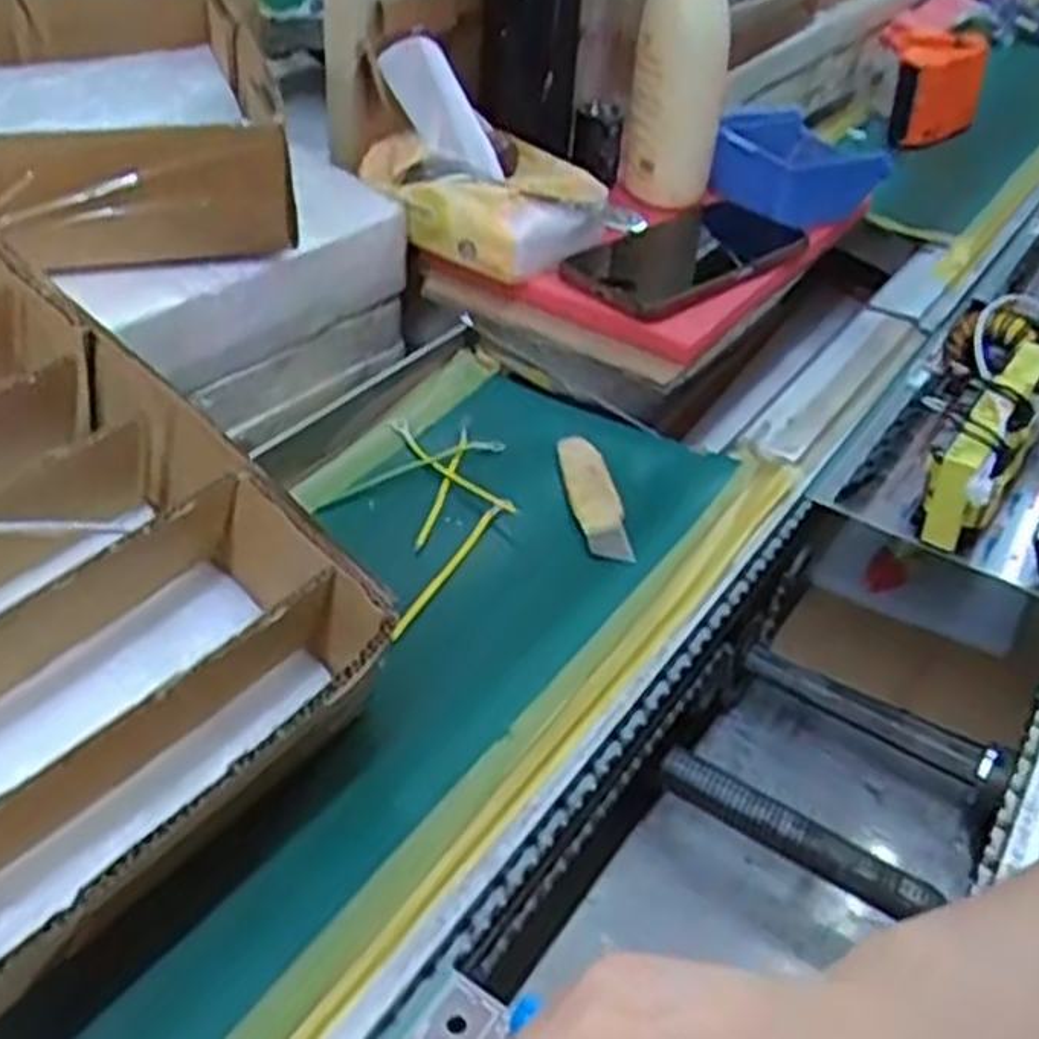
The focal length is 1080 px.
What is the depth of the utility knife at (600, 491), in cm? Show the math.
Edges: (571, 436), (616, 562)
True size parallel to the image plane: about 6.2 cm
Size in pixels = sqrt((616 - 571)^2 + (562 - 436)^2) = 134 px
Distance from the camera = focal length * true size / size in pixels = 1080 * 6.2 / 134 = 50.0 cm
